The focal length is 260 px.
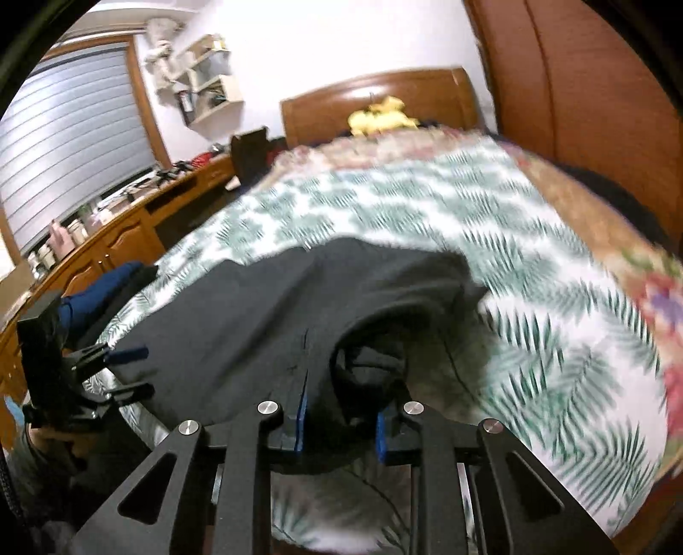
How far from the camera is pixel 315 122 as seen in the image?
66.72 inches

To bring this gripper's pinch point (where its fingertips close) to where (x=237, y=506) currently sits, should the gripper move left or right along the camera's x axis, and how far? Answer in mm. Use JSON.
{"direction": "left", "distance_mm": 26}

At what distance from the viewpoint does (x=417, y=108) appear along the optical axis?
4.839 ft

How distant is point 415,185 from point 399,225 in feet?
0.950

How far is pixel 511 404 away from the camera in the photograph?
0.638 feet

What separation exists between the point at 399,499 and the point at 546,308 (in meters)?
0.274

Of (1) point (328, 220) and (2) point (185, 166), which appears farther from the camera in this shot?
(2) point (185, 166)

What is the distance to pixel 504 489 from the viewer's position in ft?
0.142

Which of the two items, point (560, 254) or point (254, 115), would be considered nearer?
point (560, 254)

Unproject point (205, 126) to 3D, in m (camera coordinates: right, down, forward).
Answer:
(-1.296, -1.509, 1.821)

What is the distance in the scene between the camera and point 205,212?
1.595 meters

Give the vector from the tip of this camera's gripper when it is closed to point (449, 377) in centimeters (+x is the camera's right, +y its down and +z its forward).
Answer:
(10.2, 5.0, 11.4)

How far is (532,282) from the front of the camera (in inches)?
12.38

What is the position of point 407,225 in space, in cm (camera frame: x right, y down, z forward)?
(13.2, -14.6, 56.2)

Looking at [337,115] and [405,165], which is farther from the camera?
[337,115]

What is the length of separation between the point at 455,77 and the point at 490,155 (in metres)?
1.136

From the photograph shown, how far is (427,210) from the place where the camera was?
60.1 centimetres

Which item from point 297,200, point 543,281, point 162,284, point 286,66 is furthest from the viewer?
point 286,66

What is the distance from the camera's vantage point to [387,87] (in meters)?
1.440

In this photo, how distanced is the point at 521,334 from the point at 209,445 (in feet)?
1.005

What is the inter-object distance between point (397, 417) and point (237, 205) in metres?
1.215

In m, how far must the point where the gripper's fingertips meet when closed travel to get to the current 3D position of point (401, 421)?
0.056

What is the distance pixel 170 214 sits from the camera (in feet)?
4.344

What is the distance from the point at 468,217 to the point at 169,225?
1631mm

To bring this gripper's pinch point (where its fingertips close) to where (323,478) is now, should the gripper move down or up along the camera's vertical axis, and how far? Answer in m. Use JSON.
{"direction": "down", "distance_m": 0.131}

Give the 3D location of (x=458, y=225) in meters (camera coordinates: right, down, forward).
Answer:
(0.233, -0.138, 0.508)

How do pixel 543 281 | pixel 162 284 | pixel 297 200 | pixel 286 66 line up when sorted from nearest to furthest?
pixel 543 281, pixel 162 284, pixel 297 200, pixel 286 66
